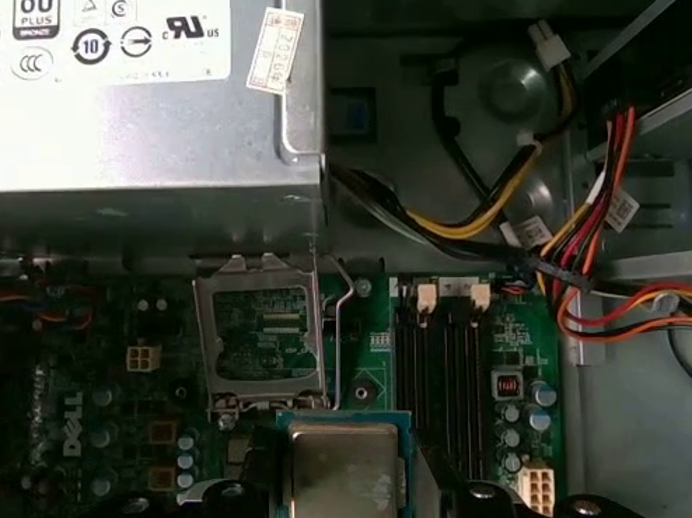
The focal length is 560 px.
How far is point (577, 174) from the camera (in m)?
0.237
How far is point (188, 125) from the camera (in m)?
0.095
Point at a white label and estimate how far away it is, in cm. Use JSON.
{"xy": [282, 28], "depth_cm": 9.6}
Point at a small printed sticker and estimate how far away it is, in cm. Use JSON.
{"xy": [624, 205], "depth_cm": 20.1}
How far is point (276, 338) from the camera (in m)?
0.230
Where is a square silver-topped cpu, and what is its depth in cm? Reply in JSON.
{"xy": [346, 471], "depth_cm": 15.0}
